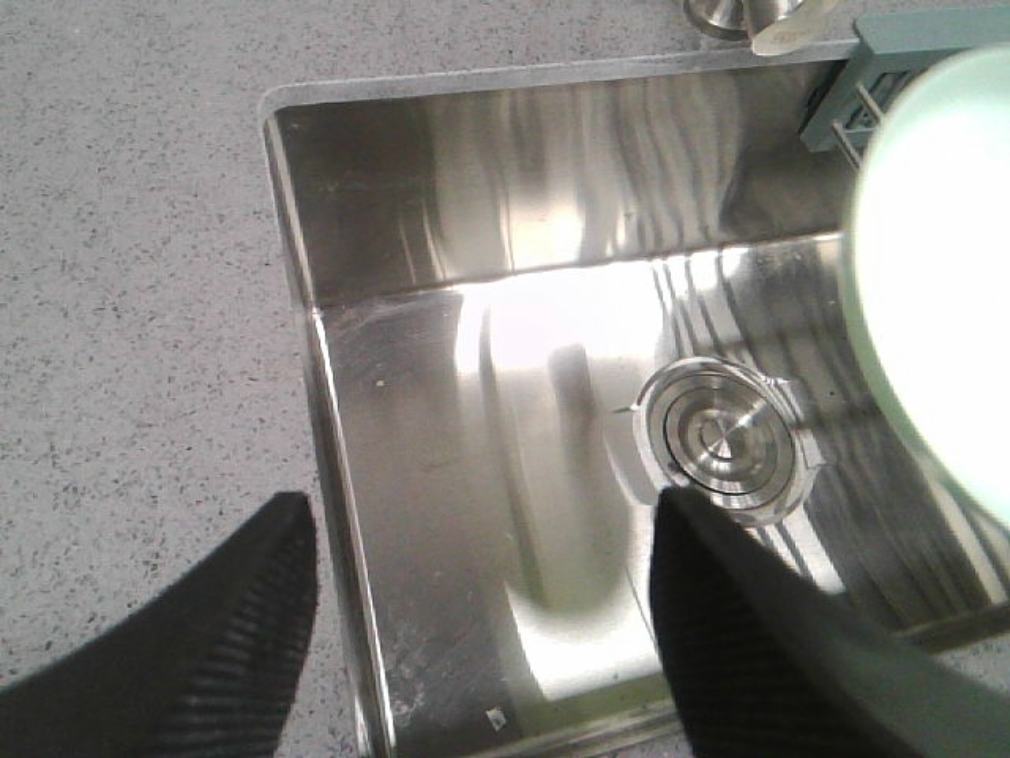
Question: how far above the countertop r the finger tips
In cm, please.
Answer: I'd estimate 17.9 cm.

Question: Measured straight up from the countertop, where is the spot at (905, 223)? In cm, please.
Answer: Its height is 7.2 cm.

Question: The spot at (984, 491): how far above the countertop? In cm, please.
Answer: It's 7.8 cm up.

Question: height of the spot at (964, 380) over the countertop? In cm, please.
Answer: Its height is 7.4 cm.

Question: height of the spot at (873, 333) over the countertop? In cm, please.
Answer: It's 9.7 cm up.

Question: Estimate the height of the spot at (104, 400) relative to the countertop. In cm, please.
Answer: Its height is 0.0 cm.

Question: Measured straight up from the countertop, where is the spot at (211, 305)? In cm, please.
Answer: Its height is 0.0 cm.

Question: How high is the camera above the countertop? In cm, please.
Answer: It's 29.6 cm up.

